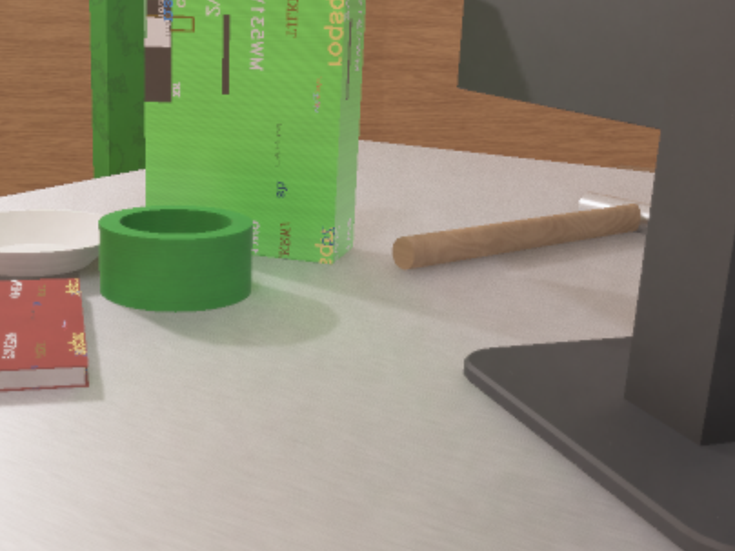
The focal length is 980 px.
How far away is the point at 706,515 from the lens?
0.39 meters

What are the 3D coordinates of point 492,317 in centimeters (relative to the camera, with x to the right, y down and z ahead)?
(7.9, 2.7, 64.5)

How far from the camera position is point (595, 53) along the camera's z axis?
550mm

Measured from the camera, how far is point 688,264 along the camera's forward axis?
1.475 feet

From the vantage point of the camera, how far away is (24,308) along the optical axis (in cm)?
57.0

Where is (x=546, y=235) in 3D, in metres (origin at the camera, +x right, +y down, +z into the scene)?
(0.145, -0.033, 0.822)

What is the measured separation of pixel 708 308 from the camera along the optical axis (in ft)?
1.44

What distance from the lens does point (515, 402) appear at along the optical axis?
0.49m

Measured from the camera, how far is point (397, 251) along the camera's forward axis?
0.75 meters

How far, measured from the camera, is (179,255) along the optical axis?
60.8 centimetres

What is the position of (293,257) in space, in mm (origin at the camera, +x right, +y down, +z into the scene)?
(-57, -14, 756)

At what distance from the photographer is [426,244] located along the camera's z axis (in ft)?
2.43
